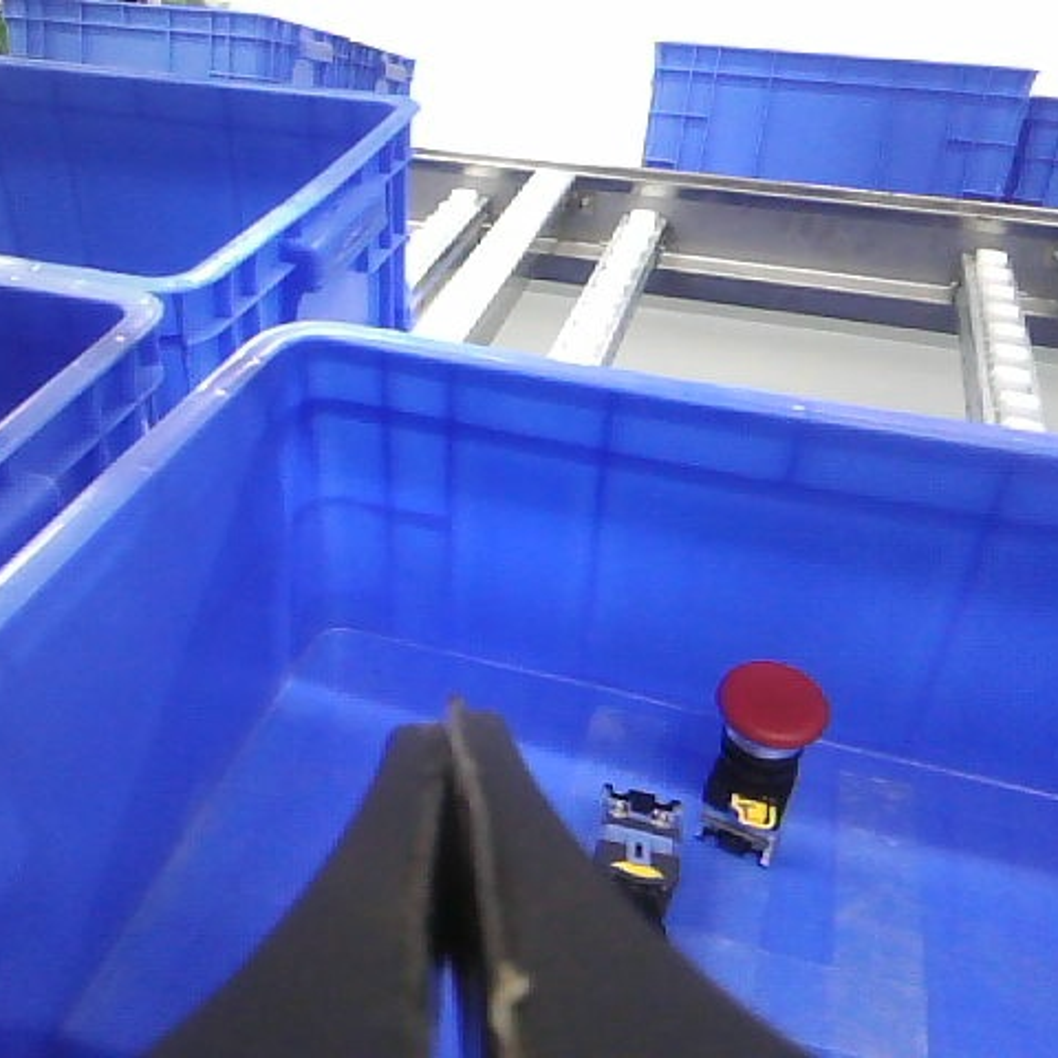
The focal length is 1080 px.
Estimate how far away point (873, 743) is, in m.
0.441
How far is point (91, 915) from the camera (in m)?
0.356
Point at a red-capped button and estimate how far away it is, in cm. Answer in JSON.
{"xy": [774, 704], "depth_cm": 37.5}
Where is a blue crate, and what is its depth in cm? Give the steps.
Pixel: (739, 111)
Edges: (652, 107), (1017, 135)
Size in the image = √((1017 − 652)² + (135 − 107)²) = 366 px
True size ≈ 34.5 cm
Distance = focal length × true size / size in the image = 1080 × 34.5 / 366 = 101.8 cm
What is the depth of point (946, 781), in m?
0.432
